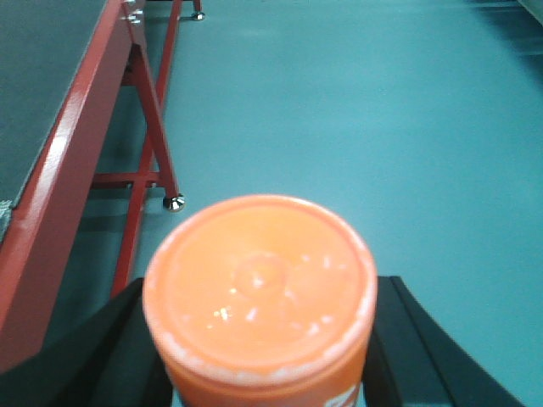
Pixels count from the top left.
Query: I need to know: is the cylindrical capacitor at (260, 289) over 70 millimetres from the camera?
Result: yes
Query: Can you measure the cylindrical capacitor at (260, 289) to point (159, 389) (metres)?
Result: 0.035
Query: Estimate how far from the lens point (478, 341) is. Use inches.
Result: 45.6
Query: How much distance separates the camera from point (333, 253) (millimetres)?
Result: 103
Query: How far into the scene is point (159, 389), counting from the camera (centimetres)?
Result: 10.0
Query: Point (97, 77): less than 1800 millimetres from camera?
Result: yes
